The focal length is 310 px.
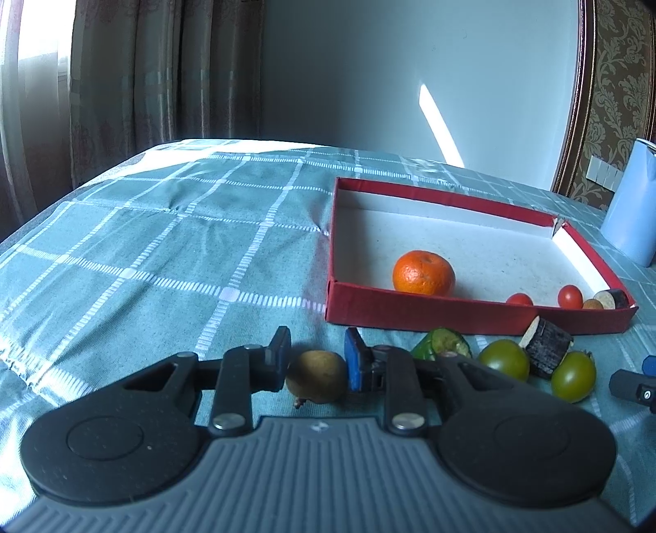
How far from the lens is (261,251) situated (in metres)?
0.255

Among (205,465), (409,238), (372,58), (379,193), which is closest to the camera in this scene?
(205,465)

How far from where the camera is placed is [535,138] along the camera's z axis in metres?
0.847

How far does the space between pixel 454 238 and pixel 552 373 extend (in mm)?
185

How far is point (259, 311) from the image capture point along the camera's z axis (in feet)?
0.644

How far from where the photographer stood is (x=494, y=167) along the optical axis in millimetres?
974

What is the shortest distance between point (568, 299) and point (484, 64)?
1.010 meters

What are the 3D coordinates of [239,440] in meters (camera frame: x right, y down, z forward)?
(-0.016, 0.036, 0.051)

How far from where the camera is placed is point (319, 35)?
96.1cm

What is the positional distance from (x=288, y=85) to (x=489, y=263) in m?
1.140

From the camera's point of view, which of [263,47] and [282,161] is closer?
[282,161]

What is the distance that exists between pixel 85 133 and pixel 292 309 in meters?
0.792

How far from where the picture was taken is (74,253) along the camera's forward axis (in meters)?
0.223

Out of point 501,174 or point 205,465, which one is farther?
point 501,174

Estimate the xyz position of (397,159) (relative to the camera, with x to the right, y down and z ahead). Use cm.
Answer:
(15.3, -19.6, 56.7)

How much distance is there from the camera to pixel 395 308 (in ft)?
0.582

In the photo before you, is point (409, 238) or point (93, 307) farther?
point (409, 238)

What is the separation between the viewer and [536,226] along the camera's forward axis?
0.332m

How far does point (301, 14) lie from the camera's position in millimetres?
930

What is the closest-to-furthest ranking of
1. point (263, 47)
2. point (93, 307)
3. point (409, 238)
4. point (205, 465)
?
point (205, 465)
point (93, 307)
point (409, 238)
point (263, 47)

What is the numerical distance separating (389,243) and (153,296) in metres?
0.207

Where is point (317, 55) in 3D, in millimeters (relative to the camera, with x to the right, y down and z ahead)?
(-8, -798, 1006)

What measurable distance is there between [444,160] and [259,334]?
3.577ft
